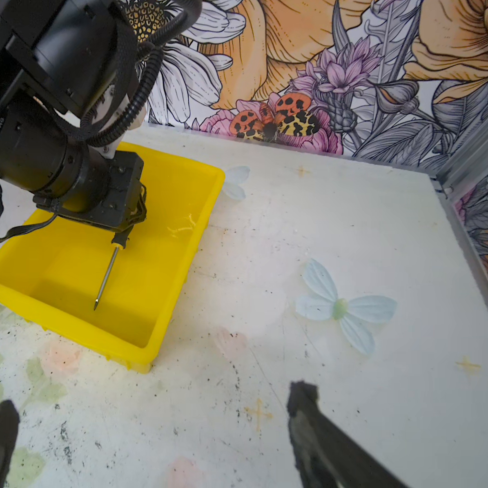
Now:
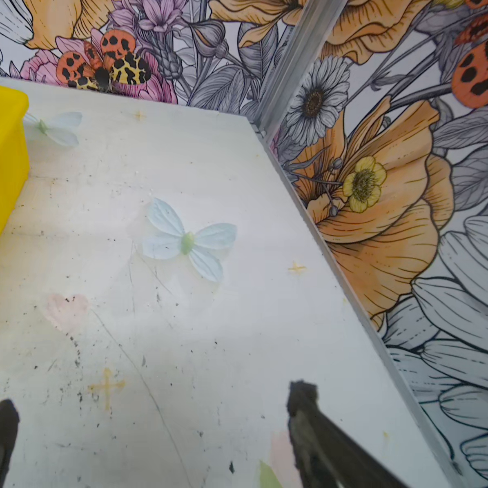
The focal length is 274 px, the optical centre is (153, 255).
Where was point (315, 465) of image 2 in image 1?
on the gripper
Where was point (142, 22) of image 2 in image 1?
[322, 86]
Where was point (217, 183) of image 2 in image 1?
[379, 251]
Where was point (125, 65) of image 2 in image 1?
[294, 120]
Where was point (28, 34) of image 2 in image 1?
[214, 99]
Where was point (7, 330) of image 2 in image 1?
[191, 345]
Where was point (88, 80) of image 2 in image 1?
[256, 132]
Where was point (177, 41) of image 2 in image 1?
[357, 99]
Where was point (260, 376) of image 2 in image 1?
[402, 460]
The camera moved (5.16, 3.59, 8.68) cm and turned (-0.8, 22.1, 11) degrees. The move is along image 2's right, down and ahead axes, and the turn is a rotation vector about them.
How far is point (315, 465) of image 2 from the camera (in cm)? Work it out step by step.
Same point in image 1: it moves with the camera, so can't triangulate
Depth by eye: about 7.7 cm
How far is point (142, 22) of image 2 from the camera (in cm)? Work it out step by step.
Same point in image 1: (322, 86)
Lens distortion: small, but non-square pixels can throw off triangulation
Depth by eye: about 41.4 cm
